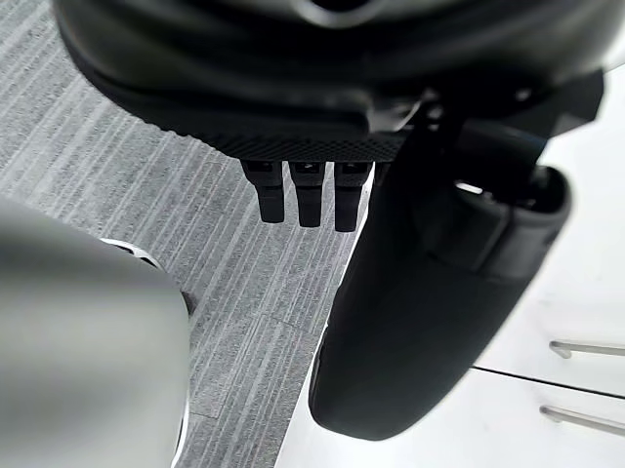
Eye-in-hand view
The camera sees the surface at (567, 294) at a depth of 12.1 inches.
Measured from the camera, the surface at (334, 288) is 28.6 inches away.
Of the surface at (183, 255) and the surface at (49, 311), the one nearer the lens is the surface at (49, 311).
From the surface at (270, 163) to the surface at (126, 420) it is 5.9 inches.
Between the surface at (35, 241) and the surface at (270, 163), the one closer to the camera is the surface at (270, 163).
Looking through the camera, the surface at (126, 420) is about 5.9 inches away.
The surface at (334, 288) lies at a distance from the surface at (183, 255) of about 13.7 inches.
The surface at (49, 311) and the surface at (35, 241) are 2.0 inches apart.
